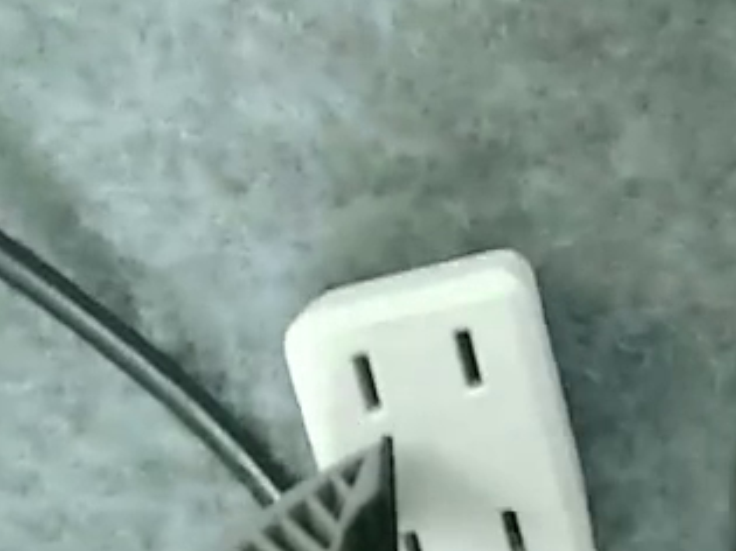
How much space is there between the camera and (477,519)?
0.123m

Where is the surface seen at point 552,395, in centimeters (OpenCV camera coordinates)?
(2.1, 1.4, 12.1)

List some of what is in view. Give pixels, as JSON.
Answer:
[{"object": "black cord", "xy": [24, 274]}]

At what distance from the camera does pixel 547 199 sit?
0.433 feet

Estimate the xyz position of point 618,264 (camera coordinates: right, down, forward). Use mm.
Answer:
(32, -1, 133)

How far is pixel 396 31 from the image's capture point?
129 mm

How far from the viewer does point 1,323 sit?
137 mm

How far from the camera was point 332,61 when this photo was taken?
5.13 inches

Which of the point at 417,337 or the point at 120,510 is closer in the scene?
the point at 417,337

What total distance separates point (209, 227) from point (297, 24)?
0.089ft

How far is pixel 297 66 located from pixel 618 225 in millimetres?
44

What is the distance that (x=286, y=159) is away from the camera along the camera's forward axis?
0.435 feet

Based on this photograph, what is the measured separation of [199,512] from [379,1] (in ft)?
0.226

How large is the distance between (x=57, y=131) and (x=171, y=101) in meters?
0.014

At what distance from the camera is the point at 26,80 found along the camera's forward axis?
0.434ft

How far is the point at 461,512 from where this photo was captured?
0.123 meters
